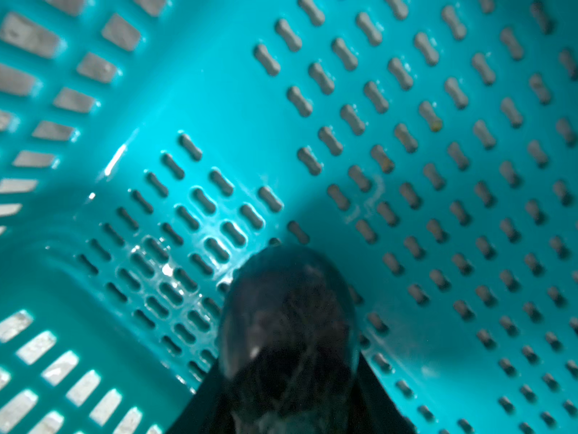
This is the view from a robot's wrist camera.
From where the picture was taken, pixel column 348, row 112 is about 7.5 centimeters away.
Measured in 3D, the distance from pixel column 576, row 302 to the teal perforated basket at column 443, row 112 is 7.9 centimeters.
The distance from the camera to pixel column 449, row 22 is 6.7 centimeters.
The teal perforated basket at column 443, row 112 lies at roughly 7.3 centimeters from the camera.
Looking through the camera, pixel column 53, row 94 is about 6.2 centimeters away.
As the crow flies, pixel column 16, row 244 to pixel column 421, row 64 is 14.7 centimeters.
